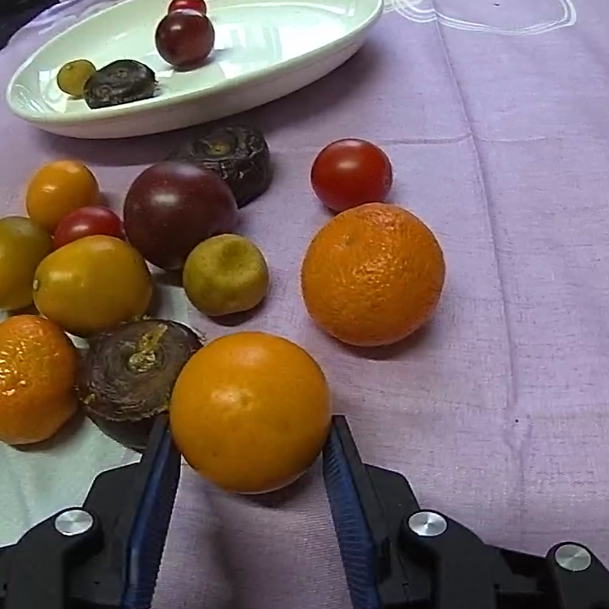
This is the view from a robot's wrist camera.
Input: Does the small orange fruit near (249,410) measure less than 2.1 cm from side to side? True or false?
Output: false
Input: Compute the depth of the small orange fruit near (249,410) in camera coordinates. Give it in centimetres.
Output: approx. 10.0 cm
